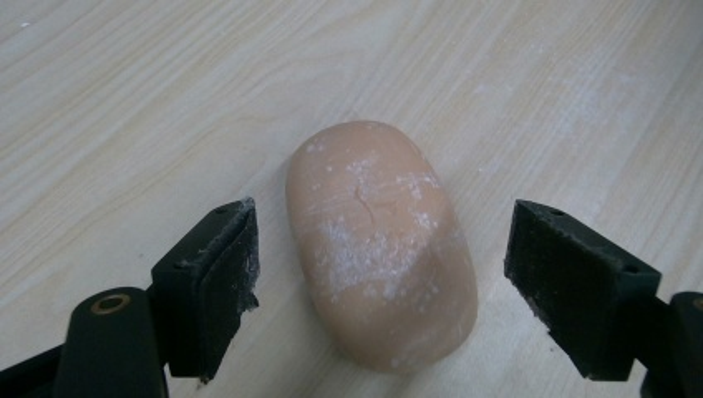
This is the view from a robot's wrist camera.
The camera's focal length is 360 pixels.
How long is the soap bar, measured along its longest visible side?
Probably 88 millimeters.
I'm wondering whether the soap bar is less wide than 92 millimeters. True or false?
true
